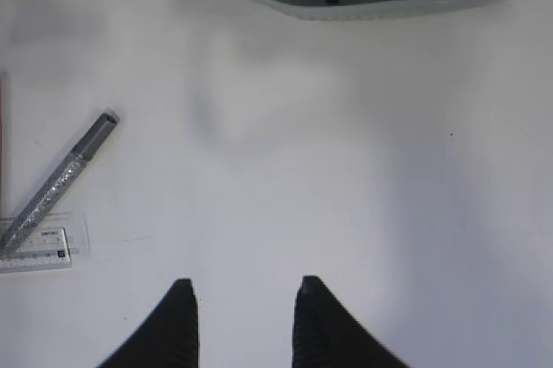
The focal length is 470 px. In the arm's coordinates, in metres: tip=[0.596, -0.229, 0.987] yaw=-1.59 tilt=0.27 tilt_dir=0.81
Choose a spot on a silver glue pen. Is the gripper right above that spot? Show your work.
Silver glue pen: pixel (77, 159)
Going straight down, the gripper lands at: (295, 161)
Gap right in the image: about -0.144 m
Gap up in the image: about -0.003 m
Image right, in the arm's axes = (cos(yaw), sin(yaw)) = (cos(-1.59), sin(-1.59)) = (-0.019, -1.000)
Image up, in the arm's axes = (-sin(yaw), cos(yaw)) = (1.000, -0.019)
Move = gap right * image right + gap up * image up = -0.144 * (-0.019, -1.000) + (-0.003) * (1.000, -0.019) = (0.000, 0.144) m
Goal = tip + move = (0.596, -0.229) + (0.000, 0.144) = (0.596, -0.085) m
Length of the move = sqrt(0.000^2 + 0.144^2) = 0.144 m
Lined up (within 0.02 m)? 0.144 >= 0.02, so no
